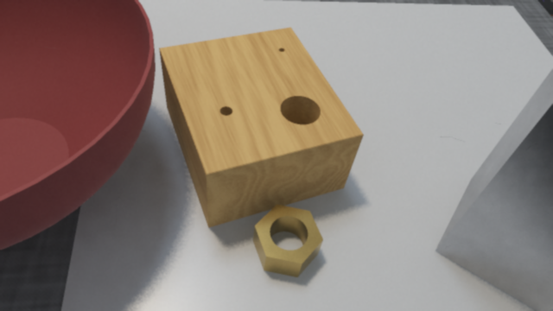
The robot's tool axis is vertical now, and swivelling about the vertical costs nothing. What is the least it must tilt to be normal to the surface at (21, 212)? 84 deg
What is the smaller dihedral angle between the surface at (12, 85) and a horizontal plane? 35 deg
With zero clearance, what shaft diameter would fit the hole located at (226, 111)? 0.8 centimetres
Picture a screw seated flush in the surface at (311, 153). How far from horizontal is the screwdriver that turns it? 0 deg
